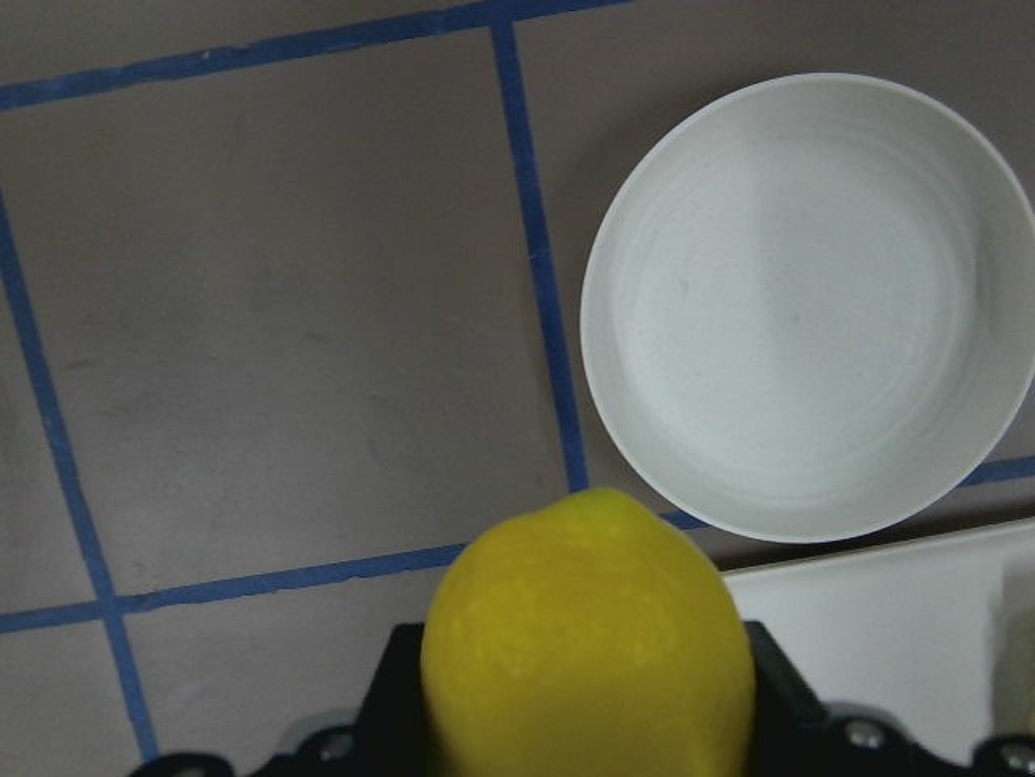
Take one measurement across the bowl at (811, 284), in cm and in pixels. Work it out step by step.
Actual size ≈ 20.0 cm
Edge pixels: (807, 75), (807, 541)
Apparent size = 541 - 75 = 466 px
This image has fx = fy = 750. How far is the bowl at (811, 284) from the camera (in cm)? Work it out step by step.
Distance from the camera = focal length · actual size / apparent size = 750 · 20.0 / 466 = 32.2 cm
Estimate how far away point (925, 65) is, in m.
0.324
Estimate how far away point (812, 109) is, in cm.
31.4
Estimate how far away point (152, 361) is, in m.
0.348
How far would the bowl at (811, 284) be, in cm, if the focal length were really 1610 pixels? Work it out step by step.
Distance from the camera = focal length · actual size / apparent size = 1610 · 20.0 / 466 = 69.1 cm
